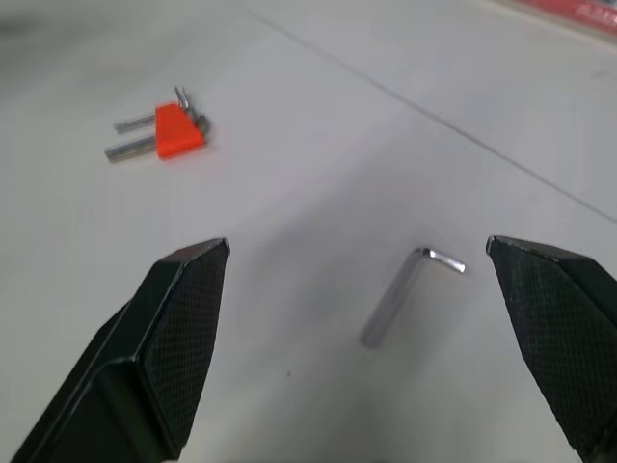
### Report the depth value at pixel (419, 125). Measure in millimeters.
273 mm

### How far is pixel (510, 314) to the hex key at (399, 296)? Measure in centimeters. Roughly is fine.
10 cm

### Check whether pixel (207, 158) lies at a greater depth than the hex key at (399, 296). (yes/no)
yes

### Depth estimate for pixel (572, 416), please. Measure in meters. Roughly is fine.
0.07 m

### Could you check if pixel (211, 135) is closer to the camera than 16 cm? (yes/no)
no

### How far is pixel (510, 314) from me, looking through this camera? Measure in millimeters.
93 mm

